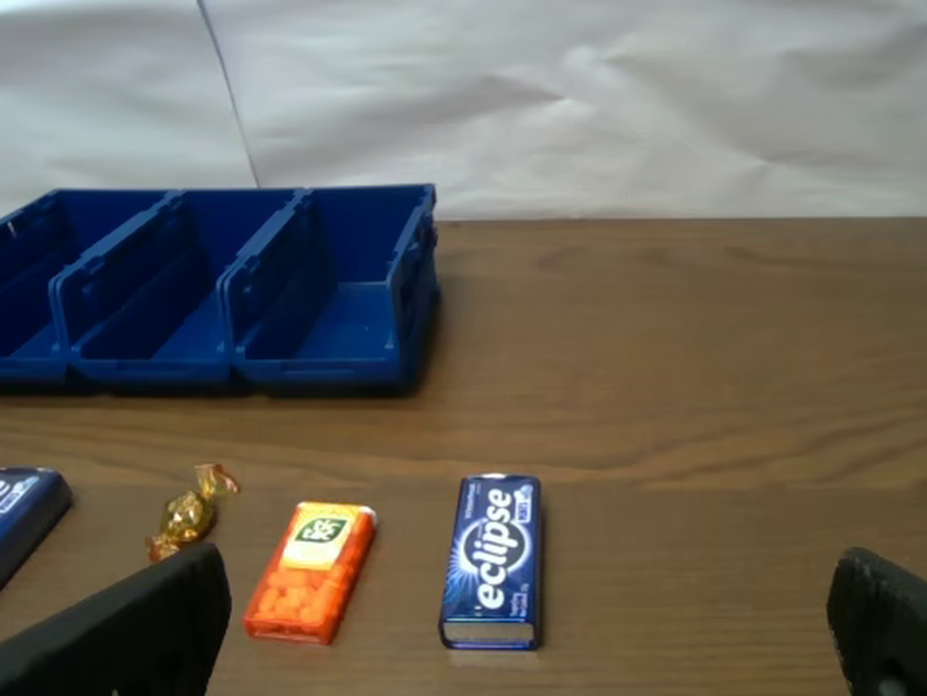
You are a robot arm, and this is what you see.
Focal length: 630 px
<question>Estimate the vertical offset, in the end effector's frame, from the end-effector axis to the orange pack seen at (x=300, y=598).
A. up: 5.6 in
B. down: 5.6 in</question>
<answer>B</answer>
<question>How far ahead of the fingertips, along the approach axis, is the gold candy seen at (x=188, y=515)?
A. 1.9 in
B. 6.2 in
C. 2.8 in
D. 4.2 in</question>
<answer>B</answer>
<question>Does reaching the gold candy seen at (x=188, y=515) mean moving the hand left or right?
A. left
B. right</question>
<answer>A</answer>
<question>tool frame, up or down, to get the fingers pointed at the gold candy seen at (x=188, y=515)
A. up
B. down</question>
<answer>B</answer>
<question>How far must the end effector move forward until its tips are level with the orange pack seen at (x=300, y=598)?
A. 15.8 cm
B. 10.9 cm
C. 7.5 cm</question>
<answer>B</answer>
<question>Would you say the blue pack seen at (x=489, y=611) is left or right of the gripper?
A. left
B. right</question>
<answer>A</answer>
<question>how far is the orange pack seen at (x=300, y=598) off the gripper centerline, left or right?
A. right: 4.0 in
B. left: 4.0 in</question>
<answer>B</answer>
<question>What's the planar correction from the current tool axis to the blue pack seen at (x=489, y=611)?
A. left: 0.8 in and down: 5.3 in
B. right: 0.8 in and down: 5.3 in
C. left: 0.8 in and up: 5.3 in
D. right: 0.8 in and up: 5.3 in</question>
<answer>A</answer>
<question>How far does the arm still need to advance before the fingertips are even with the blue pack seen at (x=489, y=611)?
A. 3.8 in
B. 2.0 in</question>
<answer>A</answer>
